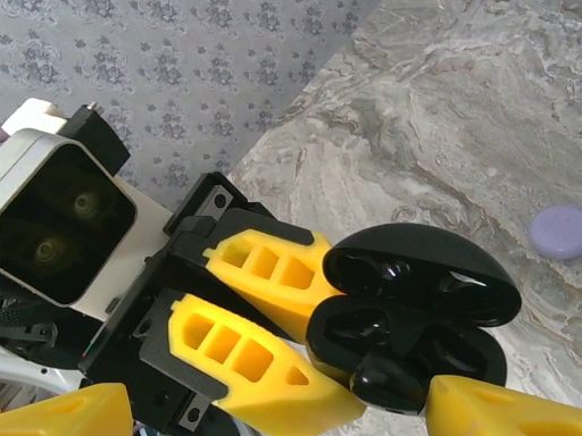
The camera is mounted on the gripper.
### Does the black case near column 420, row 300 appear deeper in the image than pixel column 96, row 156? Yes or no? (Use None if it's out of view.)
no

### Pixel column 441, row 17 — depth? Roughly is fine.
0.63 m

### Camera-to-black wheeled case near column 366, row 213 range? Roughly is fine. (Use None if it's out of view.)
None

